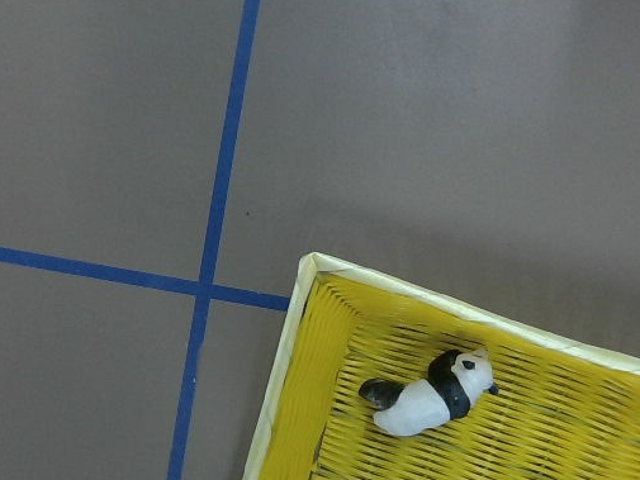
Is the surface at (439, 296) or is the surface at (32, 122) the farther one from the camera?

The surface at (32, 122)

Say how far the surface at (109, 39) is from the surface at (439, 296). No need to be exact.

11 inches

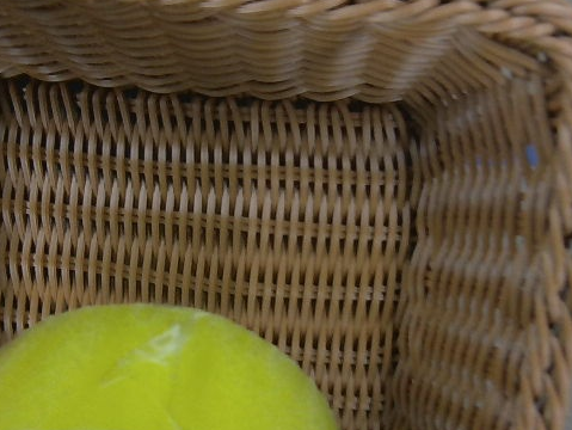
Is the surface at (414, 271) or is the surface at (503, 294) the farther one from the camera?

The surface at (414, 271)

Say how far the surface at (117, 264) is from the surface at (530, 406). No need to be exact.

6 inches

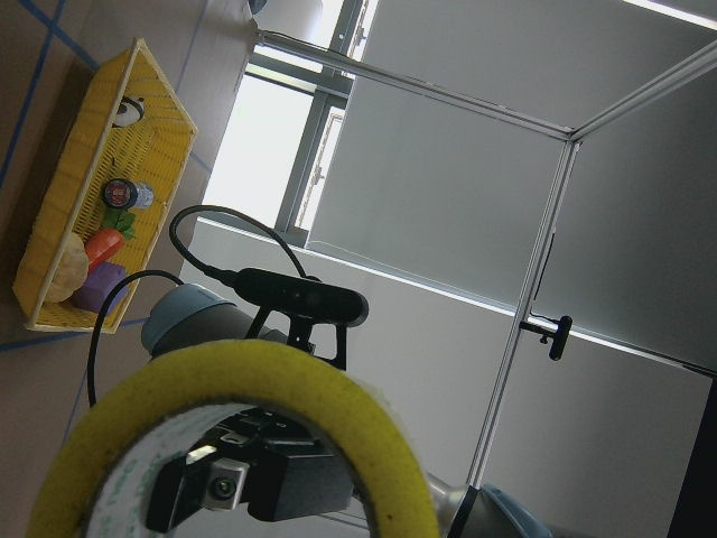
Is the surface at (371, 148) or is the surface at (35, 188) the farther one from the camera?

The surface at (371, 148)

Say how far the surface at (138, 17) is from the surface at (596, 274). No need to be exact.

99 inches

